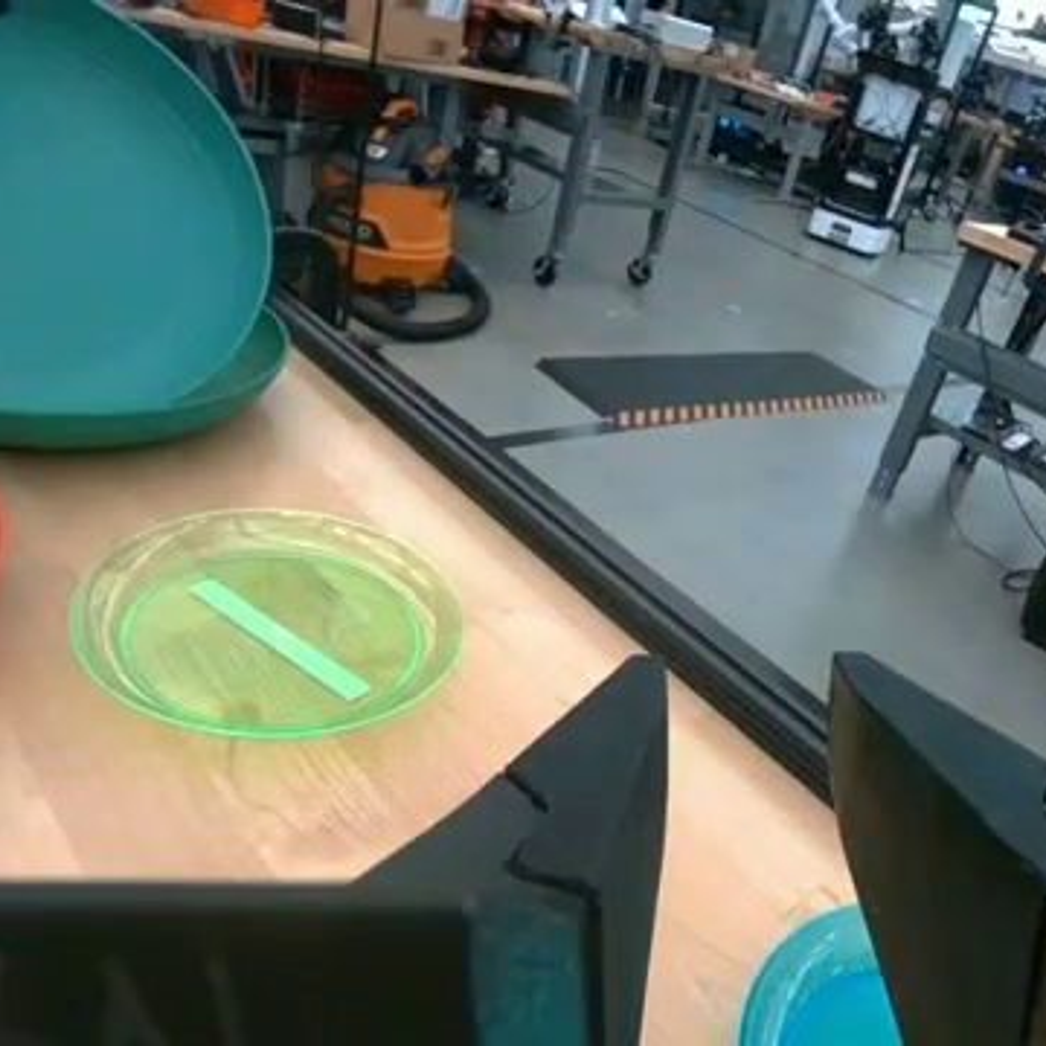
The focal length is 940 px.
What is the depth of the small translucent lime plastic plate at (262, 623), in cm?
38.2
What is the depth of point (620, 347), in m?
3.45
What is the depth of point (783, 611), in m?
2.19
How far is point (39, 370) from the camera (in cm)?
50.0
